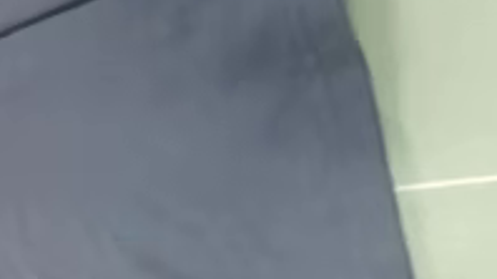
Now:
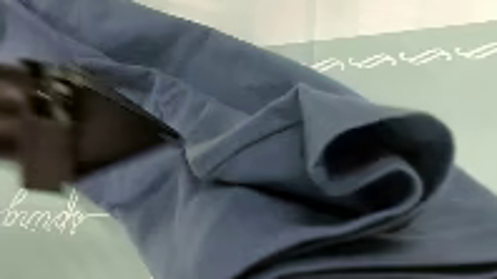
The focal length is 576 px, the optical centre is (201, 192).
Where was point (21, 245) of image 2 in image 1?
out of view
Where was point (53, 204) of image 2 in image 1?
out of view
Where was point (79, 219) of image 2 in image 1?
out of view
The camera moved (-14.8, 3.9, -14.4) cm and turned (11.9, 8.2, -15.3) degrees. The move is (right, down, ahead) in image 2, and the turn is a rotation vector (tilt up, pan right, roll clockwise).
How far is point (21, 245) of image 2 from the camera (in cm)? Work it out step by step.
Match in image 1: out of view, so can't triangulate
Depth by eye ≈ 52.9 cm
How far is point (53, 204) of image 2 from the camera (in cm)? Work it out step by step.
Match in image 1: out of view, so can't triangulate
Depth by eye ≈ 52.0 cm
